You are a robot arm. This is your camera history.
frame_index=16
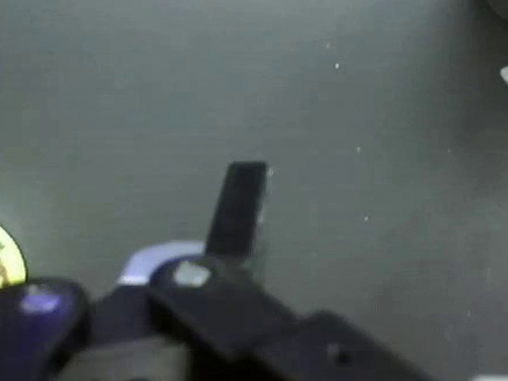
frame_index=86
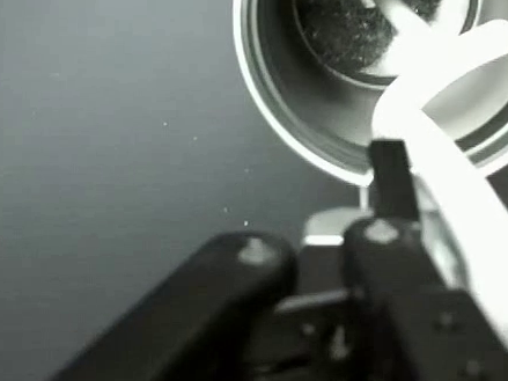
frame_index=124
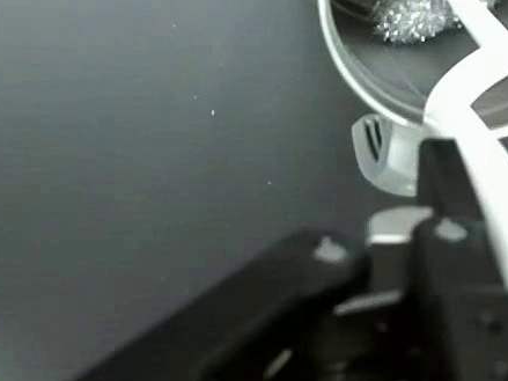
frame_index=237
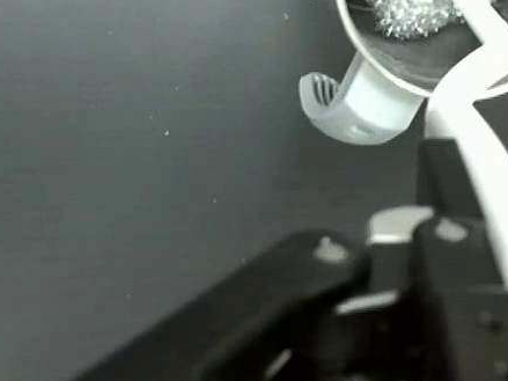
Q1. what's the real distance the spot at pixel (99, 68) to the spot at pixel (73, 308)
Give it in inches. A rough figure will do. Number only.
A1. 6

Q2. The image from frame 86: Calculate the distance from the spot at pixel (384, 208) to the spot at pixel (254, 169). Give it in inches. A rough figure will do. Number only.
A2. 12

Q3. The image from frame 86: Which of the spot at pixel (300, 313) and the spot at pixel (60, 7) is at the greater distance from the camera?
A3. spot at pixel (60, 7)

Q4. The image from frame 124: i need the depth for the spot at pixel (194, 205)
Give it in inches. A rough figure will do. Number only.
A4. 20

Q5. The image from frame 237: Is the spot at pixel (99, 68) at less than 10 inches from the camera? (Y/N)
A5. N

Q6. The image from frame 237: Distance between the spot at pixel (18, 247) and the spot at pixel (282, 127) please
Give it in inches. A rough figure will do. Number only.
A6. 7

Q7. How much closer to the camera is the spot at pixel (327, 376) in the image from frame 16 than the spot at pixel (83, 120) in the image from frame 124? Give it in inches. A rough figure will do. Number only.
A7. 16

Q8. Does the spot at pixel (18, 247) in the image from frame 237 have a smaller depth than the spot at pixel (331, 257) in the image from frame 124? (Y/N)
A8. N

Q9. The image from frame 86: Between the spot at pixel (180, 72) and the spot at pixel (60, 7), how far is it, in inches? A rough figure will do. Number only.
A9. 3

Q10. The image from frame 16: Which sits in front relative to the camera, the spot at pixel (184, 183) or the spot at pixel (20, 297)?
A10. spot at pixel (20, 297)

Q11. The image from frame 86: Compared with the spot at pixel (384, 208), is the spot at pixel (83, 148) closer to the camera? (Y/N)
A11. N

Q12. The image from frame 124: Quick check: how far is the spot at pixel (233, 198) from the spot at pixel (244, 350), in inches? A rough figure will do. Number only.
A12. 16

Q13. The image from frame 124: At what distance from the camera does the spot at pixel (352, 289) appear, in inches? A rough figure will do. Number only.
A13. 5

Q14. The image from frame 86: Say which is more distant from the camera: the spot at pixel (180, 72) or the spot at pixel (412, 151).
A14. spot at pixel (180, 72)

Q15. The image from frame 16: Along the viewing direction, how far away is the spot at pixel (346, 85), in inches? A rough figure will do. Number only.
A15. 20

